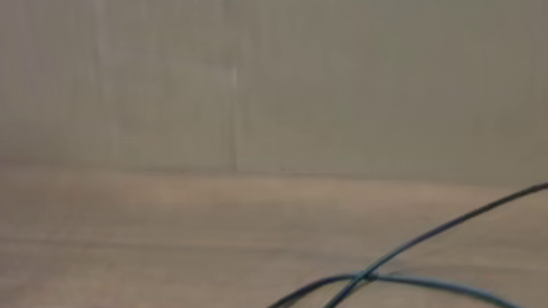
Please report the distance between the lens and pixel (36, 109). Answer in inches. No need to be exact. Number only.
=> 27
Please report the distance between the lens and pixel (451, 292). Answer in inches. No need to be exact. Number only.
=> 17
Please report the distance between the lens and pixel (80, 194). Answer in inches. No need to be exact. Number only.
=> 25
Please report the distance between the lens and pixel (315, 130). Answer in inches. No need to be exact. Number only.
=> 25
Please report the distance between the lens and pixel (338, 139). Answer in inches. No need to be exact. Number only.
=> 25
